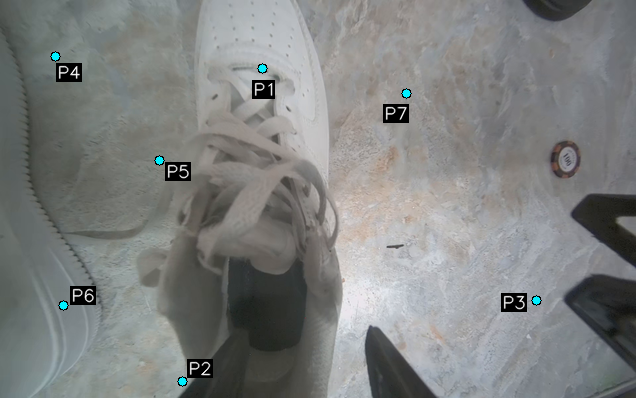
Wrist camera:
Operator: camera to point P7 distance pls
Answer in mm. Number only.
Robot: 211
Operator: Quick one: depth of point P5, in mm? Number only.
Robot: 174
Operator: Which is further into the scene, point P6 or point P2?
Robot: point P2
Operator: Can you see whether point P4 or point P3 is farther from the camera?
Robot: point P3
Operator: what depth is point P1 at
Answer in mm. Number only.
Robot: 137
